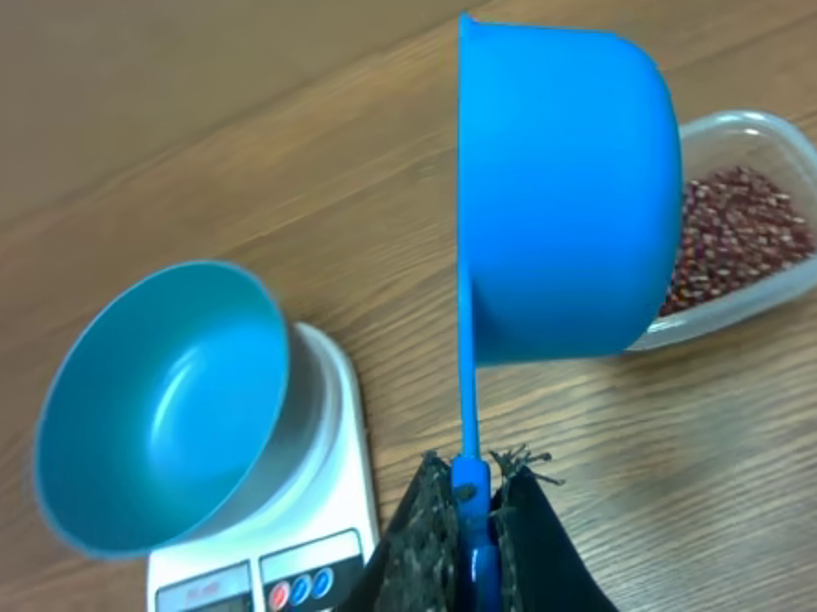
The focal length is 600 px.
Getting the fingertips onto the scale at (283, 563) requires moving 12.7 centimetres to the left, 23.4 centimetres down and 18.1 centimetres forward.
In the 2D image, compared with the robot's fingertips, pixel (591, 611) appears lower.
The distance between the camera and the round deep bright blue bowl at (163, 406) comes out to 40.5 centimetres.
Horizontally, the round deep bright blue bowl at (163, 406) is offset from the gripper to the left.
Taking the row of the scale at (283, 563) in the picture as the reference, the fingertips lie above it.
